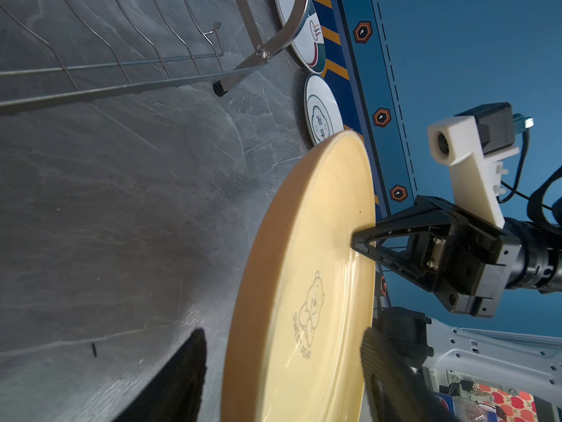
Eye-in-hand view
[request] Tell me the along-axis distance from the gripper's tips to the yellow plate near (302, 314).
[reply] 41 mm
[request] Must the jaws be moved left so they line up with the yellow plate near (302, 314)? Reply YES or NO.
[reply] NO
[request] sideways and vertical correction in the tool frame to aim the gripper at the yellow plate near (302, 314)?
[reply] right: 11 mm, down: 33 mm
